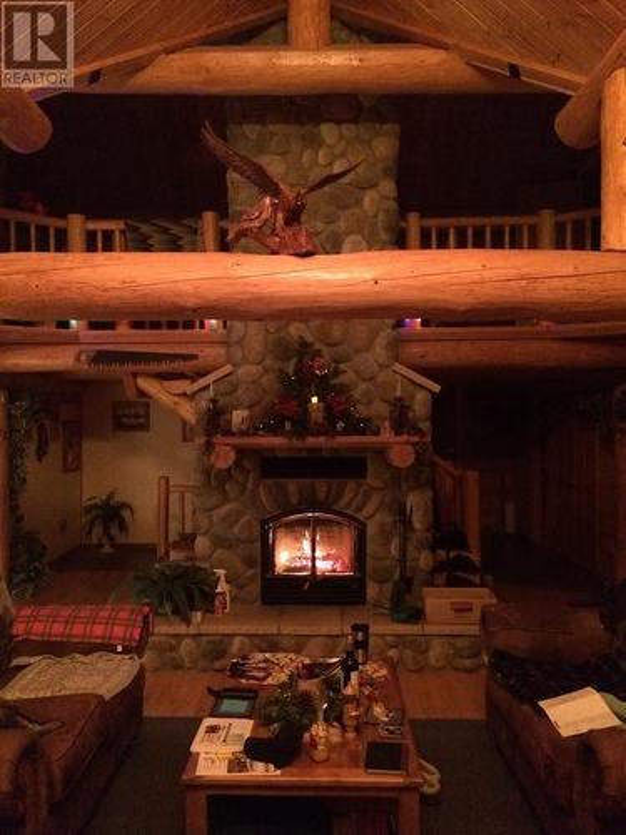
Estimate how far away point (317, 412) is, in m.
5.449
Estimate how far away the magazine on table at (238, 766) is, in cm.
293.9
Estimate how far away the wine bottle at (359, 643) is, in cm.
381.8
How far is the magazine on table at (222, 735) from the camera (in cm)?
318.5
